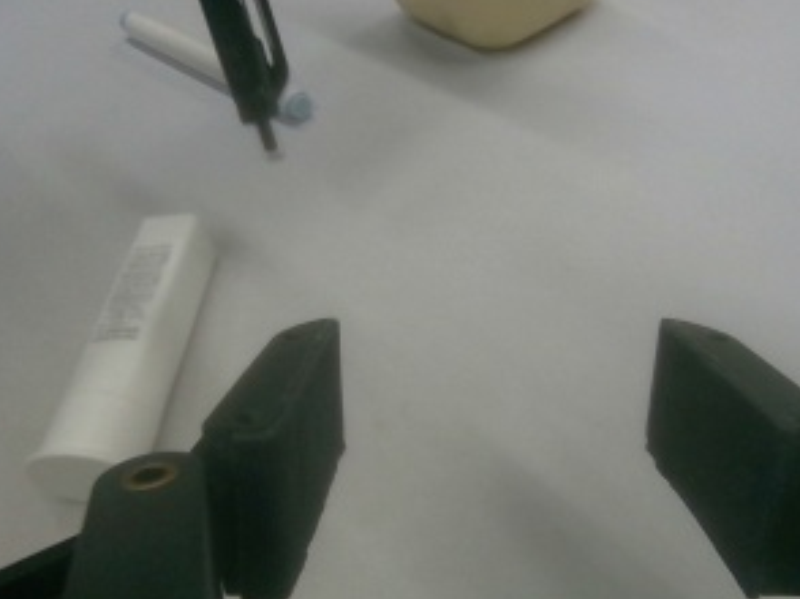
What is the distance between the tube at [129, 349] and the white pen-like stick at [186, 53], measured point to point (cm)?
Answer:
About 19.0 cm
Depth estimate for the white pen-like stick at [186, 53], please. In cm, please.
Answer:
About 28.2 cm
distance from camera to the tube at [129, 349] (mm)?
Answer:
About 156 mm
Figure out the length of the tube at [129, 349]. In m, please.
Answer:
About 0.089 m
